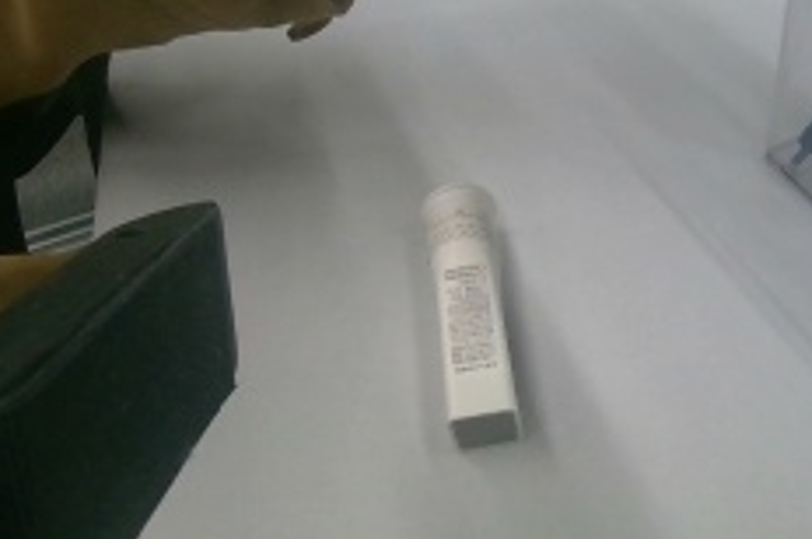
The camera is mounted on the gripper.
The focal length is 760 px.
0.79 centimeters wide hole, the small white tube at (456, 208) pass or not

no

